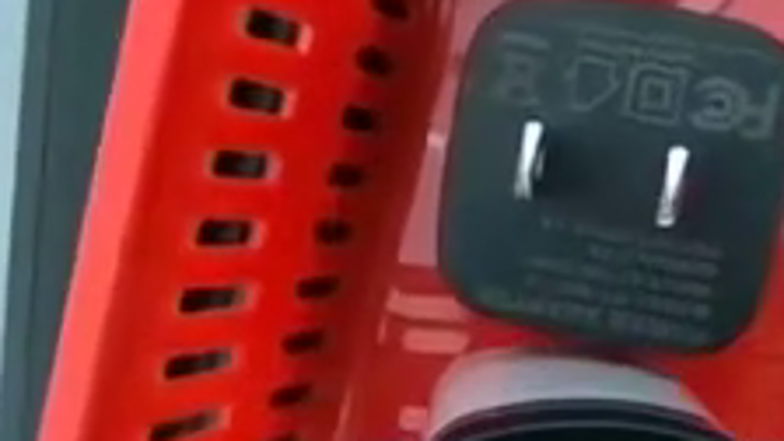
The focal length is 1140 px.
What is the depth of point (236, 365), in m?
0.119
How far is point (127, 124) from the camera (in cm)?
9.6
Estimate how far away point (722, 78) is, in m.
0.100
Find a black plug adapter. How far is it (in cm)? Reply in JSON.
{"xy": [621, 141], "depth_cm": 10.3}
